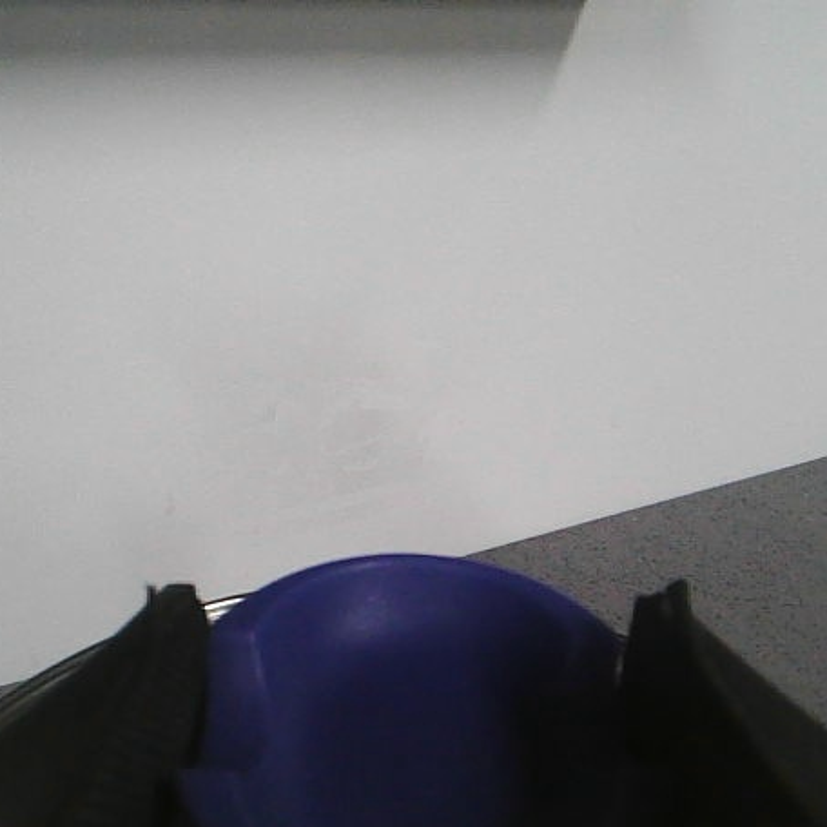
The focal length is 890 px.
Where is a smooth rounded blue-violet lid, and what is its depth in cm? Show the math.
Pixel: (412, 715)
Edges: (207, 712), (617, 712)
Span in the image = 617 - 207 = 410 px
Real span ≈ 5.0 cm
Distance = focal length × real span / span in the image = 890 × 5.0 / 410 = 10.9 cm
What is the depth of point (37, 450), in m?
0.353
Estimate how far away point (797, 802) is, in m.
0.072
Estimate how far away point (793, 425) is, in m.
0.555
